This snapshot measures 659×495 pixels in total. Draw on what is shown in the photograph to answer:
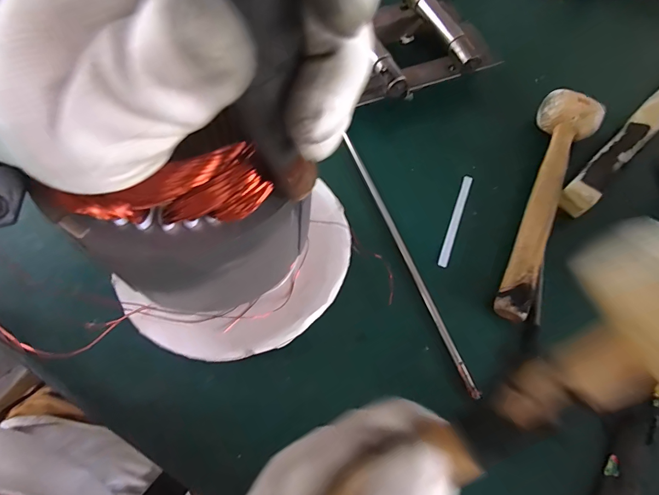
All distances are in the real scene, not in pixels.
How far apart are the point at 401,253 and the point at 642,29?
1.589 feet

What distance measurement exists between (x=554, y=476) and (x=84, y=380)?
14.54 inches

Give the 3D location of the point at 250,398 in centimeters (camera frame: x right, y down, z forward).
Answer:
(-6.1, 11.7, 28.7)

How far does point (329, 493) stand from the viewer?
172 millimetres

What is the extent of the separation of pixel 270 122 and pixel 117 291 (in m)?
0.254

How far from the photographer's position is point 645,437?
28.3cm

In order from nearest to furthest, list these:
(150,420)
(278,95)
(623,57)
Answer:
(278,95)
(150,420)
(623,57)

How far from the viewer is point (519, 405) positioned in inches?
6.28

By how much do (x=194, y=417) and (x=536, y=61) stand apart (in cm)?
55.9

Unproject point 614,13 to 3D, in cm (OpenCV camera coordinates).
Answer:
(40.0, -32.8, 52.0)

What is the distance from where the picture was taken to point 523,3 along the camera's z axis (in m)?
0.538

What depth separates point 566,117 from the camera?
0.392 meters

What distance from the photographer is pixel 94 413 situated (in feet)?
0.935

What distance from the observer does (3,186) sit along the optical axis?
0.580 ft

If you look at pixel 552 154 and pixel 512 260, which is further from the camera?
pixel 552 154

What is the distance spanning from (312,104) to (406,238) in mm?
265

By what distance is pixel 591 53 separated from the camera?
0.488m

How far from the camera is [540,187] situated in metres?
0.368

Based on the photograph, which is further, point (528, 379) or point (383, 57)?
point (383, 57)

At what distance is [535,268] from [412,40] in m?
0.331

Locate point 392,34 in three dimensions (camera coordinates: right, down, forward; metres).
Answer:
(0.077, -0.261, 0.454)

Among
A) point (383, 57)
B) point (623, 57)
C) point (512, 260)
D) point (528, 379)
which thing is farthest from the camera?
point (623, 57)

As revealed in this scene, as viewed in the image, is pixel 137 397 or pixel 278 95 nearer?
pixel 278 95
